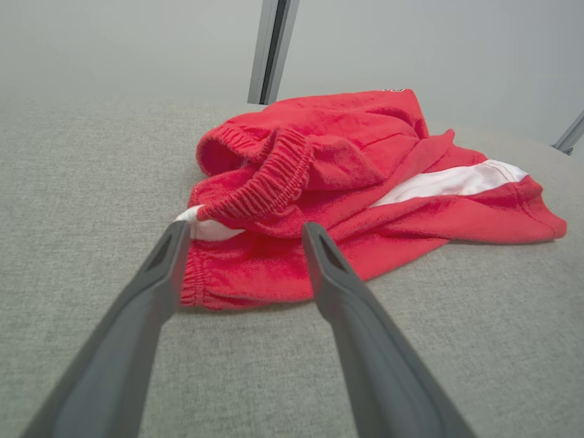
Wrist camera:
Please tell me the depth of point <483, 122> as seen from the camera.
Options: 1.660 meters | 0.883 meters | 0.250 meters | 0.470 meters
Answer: 0.883 meters
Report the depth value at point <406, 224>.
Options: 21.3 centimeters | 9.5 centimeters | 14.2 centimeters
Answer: 21.3 centimeters
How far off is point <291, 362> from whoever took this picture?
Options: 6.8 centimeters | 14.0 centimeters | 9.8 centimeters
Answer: 14.0 centimeters
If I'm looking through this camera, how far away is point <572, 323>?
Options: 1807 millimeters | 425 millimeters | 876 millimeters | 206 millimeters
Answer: 206 millimeters
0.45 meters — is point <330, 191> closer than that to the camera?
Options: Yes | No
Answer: Yes
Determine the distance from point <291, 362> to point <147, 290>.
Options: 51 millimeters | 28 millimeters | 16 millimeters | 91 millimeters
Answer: 91 millimeters
